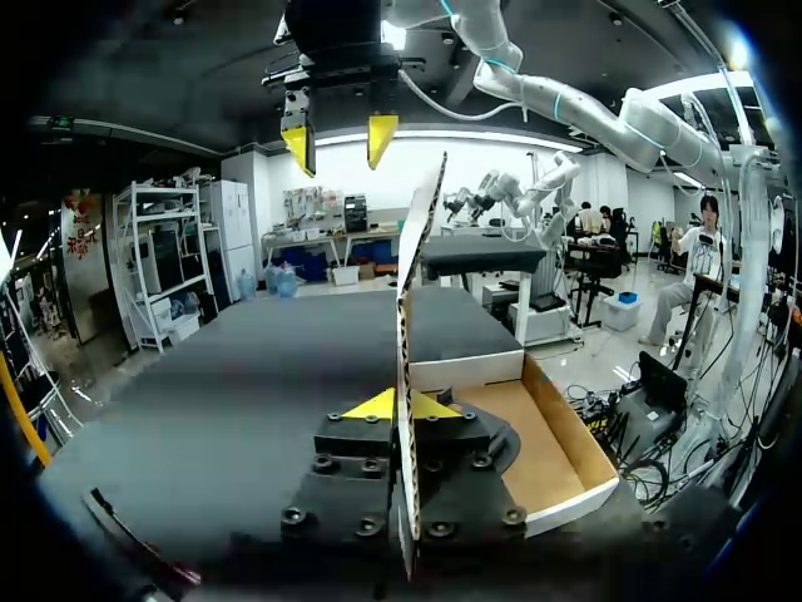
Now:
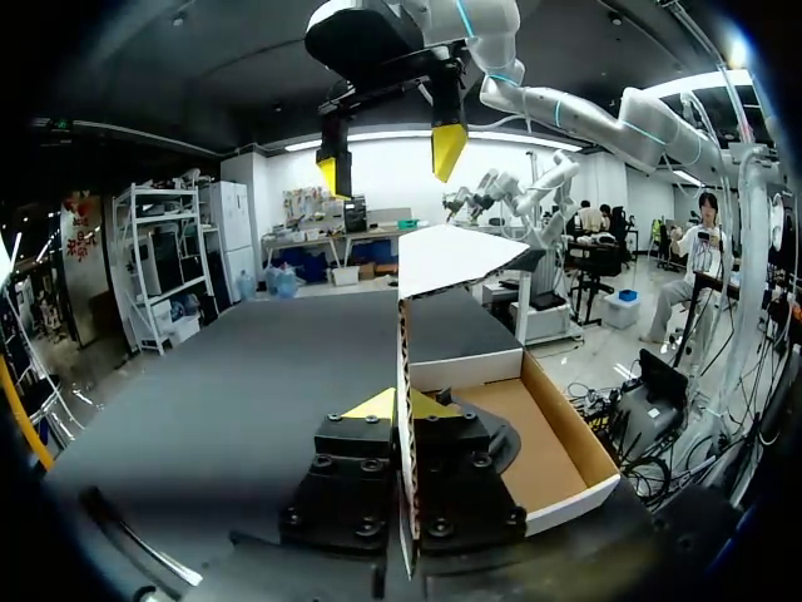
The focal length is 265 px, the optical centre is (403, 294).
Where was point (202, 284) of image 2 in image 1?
[202, 282]
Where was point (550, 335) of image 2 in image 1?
[550, 337]
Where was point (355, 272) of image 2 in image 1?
[355, 272]
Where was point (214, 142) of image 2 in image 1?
[215, 141]
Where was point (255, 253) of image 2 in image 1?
[255, 252]
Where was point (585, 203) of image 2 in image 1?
[586, 205]
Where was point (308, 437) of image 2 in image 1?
[308, 436]
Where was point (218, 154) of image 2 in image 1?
[219, 153]
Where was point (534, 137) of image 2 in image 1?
[535, 138]
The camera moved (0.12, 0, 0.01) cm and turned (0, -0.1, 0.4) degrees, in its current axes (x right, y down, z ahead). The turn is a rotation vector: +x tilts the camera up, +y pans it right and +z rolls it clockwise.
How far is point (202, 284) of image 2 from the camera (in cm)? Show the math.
Same point in image 1: (202, 282)
Lens distortion: too large to triangulate
Depth by eye: about 283.1 cm
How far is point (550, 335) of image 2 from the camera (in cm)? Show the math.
Same point in image 1: (550, 337)
Lens distortion: too large to triangulate
Depth by eye: about 170.0 cm
